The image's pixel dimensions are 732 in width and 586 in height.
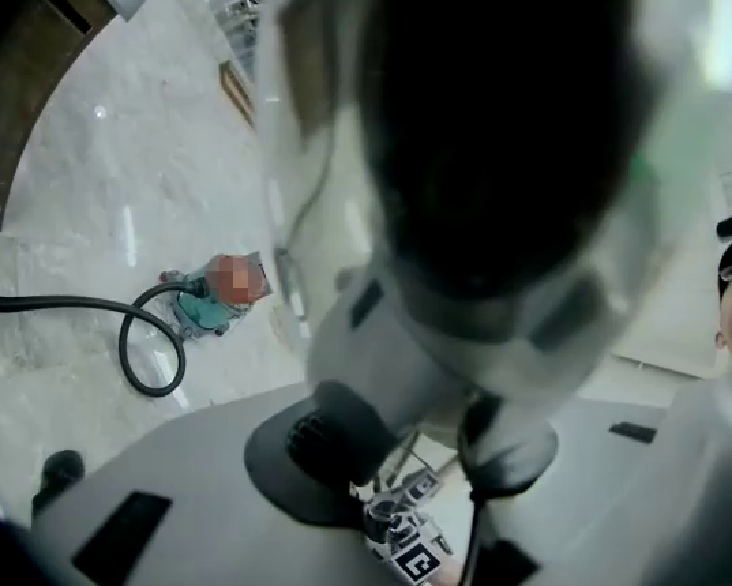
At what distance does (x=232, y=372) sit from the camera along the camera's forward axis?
3.600 ft

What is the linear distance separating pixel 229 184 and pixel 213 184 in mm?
333

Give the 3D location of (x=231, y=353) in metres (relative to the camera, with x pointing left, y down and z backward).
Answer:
(0.824, 0.376, -1.160)

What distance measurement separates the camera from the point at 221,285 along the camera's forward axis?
827 millimetres

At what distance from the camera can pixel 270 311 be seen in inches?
72.58

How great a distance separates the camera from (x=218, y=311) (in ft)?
2.920

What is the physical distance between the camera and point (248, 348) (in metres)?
1.345

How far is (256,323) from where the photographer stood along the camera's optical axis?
1.559 metres

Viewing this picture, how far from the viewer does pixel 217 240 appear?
1.407 m

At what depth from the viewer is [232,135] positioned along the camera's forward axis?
208.5 cm

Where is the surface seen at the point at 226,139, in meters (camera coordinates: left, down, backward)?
(1.762, -1.794, -1.918)

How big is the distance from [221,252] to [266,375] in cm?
95.4

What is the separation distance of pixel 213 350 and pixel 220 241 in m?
0.859

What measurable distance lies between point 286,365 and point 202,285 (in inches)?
43.43

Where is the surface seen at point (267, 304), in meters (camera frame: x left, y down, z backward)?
(0.899, 0.114, -1.843)

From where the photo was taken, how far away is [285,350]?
1795 mm
